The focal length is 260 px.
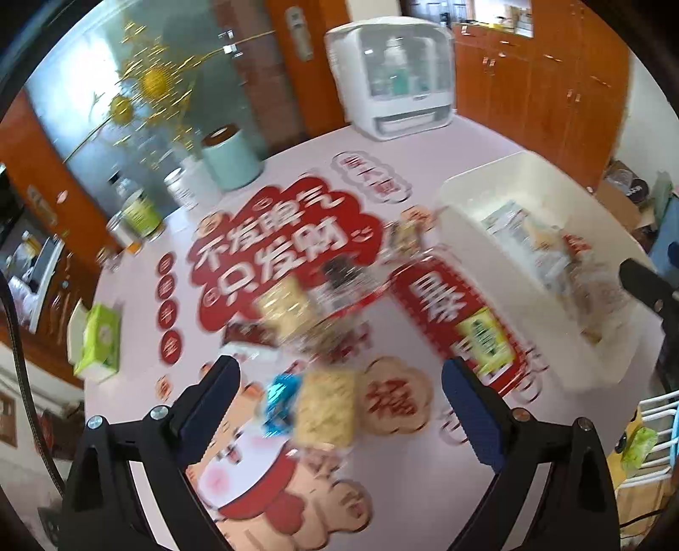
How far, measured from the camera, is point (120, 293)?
0.431 meters

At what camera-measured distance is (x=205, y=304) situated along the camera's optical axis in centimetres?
36.0

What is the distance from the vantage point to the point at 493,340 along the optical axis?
23.8 centimetres

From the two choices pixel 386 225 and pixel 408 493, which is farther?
pixel 386 225

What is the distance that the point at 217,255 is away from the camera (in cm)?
41.3

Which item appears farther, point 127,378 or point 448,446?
point 127,378

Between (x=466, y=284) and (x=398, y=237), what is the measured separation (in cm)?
10.5

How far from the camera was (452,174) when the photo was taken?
41.6 cm

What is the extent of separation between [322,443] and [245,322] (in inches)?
7.31

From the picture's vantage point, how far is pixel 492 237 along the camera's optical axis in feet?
0.749

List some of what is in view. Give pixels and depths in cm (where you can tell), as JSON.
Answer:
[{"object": "green tissue pack", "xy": [99, 339]}, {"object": "pale rice-cracker packet", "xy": [326, 407], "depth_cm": 22.6}, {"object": "blue wrapper", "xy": [279, 399], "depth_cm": 24.5}, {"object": "green packet", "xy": [486, 341], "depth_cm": 23.9}]

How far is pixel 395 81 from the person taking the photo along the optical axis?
409 mm

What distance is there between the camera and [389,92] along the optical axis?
1.371 ft

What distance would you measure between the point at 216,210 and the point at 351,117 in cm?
38.1

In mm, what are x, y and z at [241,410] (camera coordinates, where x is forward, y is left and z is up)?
(264, 111, -143)

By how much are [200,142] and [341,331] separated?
1.814 feet

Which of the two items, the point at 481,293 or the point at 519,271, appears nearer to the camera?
the point at 519,271

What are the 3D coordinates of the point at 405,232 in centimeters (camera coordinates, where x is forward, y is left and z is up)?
(32.2, -8.8, 7.0)
